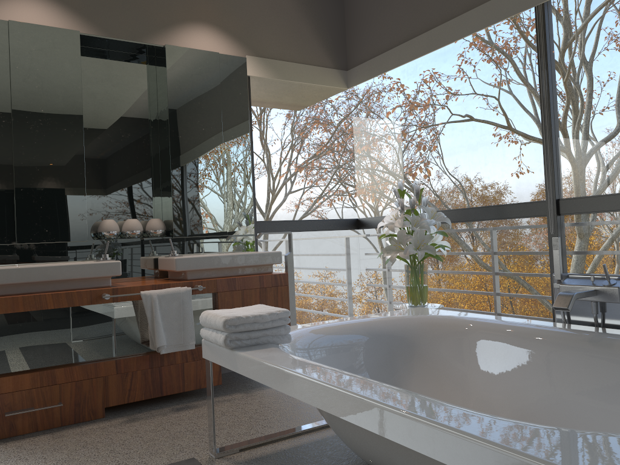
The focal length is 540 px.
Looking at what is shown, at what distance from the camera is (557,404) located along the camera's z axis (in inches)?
82.1

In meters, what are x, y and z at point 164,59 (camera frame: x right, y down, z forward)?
(-1.00, -1.16, 3.70)

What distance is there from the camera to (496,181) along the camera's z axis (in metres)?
5.27

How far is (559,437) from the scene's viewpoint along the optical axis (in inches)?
42.2

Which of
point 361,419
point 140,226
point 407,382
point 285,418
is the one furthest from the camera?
point 140,226

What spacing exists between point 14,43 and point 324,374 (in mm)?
2825

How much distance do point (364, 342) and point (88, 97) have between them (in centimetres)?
249

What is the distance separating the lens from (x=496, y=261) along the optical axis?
7.02m

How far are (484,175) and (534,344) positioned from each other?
11.2 feet

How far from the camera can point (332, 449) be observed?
235cm

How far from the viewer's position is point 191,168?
3.74 meters

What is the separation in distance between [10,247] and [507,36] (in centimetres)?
476

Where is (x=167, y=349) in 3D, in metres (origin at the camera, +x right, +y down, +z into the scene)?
(-0.81, 0.69, 3.06)

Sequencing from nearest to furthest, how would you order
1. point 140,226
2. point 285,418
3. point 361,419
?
point 361,419, point 285,418, point 140,226

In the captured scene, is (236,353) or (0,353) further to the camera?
(0,353)

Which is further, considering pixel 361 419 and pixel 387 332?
pixel 387 332

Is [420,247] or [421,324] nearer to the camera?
[421,324]

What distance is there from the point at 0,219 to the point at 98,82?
114cm

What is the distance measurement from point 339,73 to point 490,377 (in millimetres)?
2929

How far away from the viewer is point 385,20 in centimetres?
412

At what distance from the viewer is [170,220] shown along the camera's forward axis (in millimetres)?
3705

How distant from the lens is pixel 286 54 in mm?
4236

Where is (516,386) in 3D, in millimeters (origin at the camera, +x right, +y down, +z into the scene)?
(868, 671, 2260)
